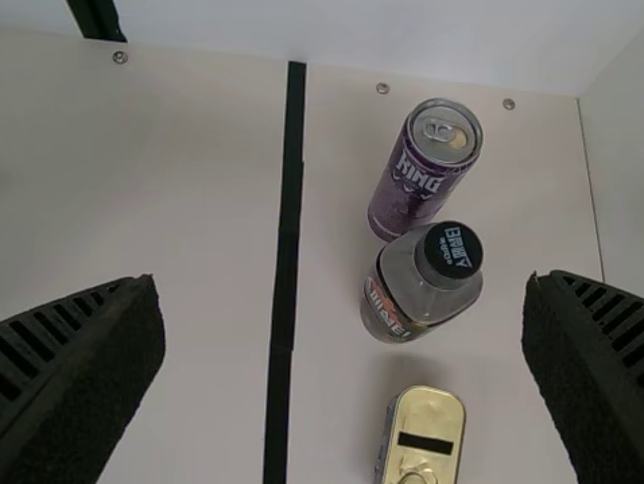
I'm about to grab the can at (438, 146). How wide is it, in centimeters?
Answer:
About 5.2 cm.
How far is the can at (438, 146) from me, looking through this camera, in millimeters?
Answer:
About 363 mm.
